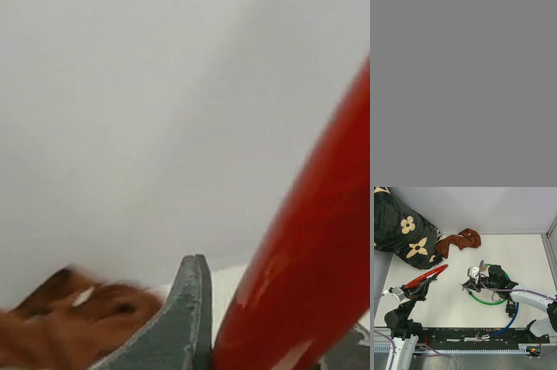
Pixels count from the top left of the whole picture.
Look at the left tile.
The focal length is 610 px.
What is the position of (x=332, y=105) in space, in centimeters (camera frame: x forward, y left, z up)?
(96.2, -24.1, 12.8)

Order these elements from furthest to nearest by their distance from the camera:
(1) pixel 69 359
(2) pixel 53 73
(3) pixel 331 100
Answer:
(3) pixel 331 100, (2) pixel 53 73, (1) pixel 69 359

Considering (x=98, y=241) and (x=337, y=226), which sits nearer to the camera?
(x=337, y=226)

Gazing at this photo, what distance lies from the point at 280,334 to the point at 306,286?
0.036 feet

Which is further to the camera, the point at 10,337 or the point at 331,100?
the point at 331,100

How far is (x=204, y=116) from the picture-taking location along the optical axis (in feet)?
2.77

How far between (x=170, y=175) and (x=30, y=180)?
0.19 m

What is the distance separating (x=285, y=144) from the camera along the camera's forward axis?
93.3 cm

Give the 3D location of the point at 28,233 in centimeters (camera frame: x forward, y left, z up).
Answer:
(76.3, 18.5, -5.9)

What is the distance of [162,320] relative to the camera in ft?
0.34

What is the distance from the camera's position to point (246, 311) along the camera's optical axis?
0.280 ft

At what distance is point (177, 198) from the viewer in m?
0.86

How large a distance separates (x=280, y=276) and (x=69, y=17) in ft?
2.24

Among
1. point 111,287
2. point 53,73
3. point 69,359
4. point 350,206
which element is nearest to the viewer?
point 350,206

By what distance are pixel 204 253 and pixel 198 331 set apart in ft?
2.68

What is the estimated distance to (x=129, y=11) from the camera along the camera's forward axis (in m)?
0.75

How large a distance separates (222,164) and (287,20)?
0.753ft

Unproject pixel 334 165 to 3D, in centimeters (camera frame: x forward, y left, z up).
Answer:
(6.5, -1.6, 0.2)

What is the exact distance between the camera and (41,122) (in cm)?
73.2

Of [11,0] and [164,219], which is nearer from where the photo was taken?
[11,0]

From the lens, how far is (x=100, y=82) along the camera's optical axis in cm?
75.4

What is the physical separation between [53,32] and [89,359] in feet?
1.19

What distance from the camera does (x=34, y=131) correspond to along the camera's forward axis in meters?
0.73
